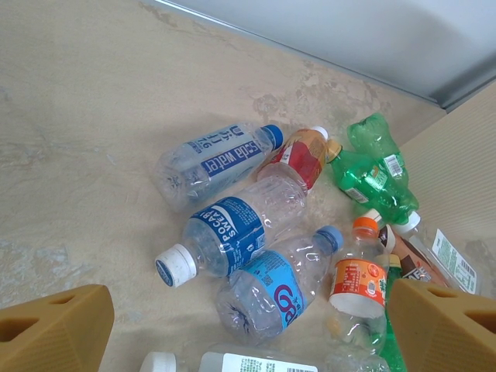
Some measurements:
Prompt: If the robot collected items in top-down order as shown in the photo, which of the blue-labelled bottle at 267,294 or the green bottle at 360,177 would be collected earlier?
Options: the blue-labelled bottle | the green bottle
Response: the green bottle

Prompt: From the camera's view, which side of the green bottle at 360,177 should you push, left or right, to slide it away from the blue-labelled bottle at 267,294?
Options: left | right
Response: left

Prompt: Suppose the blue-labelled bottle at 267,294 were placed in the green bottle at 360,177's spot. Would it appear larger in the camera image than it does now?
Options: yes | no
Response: no

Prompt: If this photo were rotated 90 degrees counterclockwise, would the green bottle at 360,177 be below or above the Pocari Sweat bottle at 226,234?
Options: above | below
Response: above

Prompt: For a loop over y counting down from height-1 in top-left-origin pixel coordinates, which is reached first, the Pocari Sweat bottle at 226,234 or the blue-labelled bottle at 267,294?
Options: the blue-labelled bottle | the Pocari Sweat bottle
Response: the blue-labelled bottle

